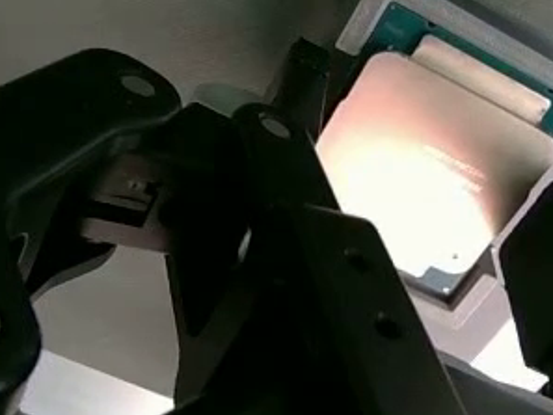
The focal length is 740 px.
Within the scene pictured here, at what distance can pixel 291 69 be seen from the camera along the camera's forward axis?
13.6cm

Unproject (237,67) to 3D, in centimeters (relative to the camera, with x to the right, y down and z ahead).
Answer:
(-0.8, -2.9, 15.3)

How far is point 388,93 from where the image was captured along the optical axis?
0.137 meters

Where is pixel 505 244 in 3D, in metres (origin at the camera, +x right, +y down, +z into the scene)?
(0.049, 0.008, 0.152)

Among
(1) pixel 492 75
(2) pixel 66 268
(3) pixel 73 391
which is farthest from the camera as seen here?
(3) pixel 73 391

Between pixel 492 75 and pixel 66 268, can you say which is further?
pixel 492 75

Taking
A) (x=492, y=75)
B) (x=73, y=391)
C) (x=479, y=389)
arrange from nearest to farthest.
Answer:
1. (x=479, y=389)
2. (x=492, y=75)
3. (x=73, y=391)

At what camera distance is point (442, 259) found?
0.157m

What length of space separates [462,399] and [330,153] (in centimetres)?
7.1

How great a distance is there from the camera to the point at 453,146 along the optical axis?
141 mm

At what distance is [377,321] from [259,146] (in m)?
0.037

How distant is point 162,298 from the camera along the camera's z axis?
0.625 ft

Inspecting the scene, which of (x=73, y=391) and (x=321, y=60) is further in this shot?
(x=73, y=391)

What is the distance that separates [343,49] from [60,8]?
0.058 meters

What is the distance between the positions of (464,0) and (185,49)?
57 mm

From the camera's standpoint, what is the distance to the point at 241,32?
0.489 ft

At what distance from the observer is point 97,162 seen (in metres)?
0.102

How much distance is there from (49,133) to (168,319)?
0.349 ft

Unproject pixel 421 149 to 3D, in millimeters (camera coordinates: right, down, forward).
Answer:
(29, -11, 142)

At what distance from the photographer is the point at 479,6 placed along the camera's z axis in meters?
0.137

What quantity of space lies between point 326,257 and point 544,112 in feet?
0.235

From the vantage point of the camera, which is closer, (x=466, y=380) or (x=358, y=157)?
(x=466, y=380)

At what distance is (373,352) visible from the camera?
0.250ft
